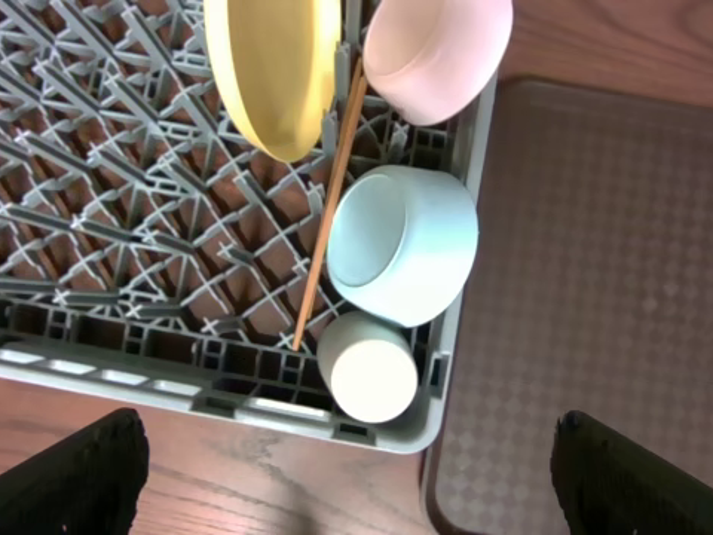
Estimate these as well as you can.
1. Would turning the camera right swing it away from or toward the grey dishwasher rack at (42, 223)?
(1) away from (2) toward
1
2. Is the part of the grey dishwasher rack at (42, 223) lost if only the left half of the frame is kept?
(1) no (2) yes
1
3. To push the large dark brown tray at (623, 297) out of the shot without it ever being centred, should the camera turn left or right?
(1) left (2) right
1
